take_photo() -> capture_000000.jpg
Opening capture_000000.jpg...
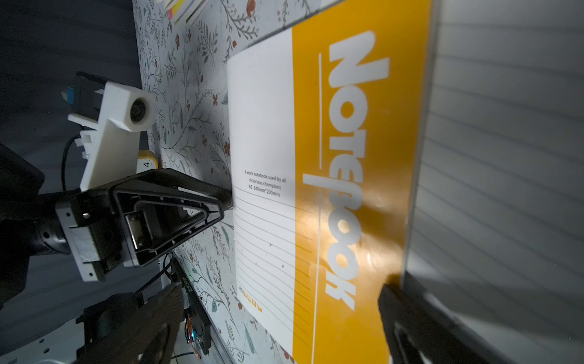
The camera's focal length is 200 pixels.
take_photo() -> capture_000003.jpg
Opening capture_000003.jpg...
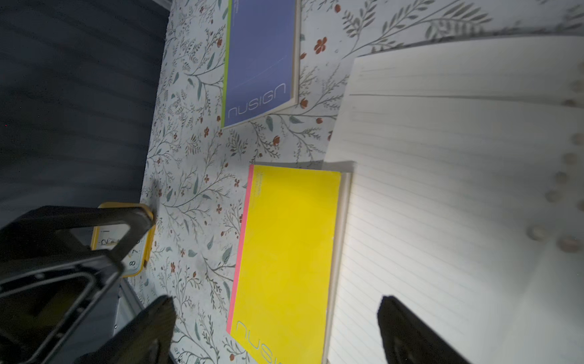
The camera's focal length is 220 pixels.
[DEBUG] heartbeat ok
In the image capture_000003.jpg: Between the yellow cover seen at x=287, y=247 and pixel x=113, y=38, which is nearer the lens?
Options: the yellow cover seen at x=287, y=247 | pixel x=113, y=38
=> the yellow cover seen at x=287, y=247
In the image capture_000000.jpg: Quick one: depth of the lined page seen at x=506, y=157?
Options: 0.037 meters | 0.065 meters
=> 0.065 meters
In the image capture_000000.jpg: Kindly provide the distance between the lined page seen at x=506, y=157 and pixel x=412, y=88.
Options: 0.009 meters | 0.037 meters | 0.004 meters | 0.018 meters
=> 0.037 meters
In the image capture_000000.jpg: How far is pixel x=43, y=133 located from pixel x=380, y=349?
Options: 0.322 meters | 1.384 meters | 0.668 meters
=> 0.668 meters
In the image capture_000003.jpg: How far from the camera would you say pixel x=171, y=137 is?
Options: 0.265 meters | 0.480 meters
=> 0.480 meters
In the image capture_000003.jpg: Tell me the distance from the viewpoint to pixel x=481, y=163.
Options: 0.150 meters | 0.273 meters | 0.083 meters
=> 0.150 meters
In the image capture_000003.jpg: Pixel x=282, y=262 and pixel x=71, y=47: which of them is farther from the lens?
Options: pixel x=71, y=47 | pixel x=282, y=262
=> pixel x=71, y=47
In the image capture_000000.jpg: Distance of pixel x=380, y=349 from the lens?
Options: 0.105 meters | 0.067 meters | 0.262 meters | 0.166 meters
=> 0.105 meters
